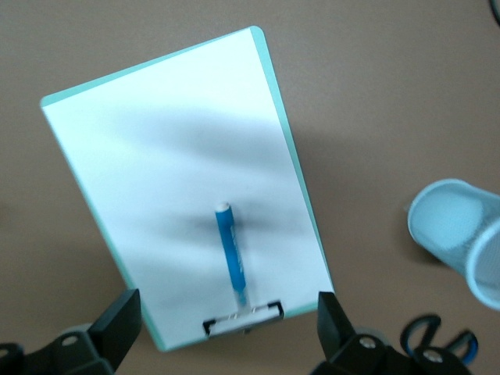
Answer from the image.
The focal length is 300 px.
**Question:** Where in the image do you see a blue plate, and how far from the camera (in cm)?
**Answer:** Not in frame

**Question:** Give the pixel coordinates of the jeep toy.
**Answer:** Jeep toy not found

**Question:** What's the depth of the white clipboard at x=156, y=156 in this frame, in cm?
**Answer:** 30.4 cm

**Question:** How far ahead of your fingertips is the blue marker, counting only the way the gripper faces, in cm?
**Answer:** 15.4 cm

